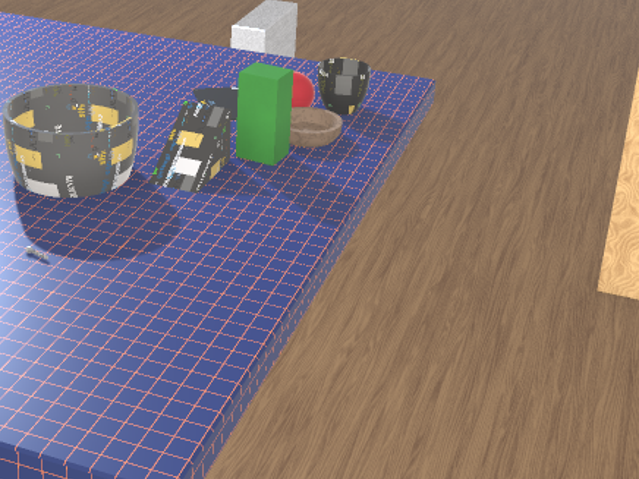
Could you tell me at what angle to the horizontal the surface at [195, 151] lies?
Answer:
34°
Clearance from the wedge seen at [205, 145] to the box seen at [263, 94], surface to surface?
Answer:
0.9 cm
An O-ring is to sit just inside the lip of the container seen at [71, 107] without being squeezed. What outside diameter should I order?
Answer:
10.8 cm
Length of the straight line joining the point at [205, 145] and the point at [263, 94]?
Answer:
6.8 cm
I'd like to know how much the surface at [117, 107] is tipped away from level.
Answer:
88°
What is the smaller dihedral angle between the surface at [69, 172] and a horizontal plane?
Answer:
82°
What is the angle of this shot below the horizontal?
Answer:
28°
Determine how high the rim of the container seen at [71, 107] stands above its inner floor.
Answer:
5.6 cm
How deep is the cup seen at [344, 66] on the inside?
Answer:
4.3 cm
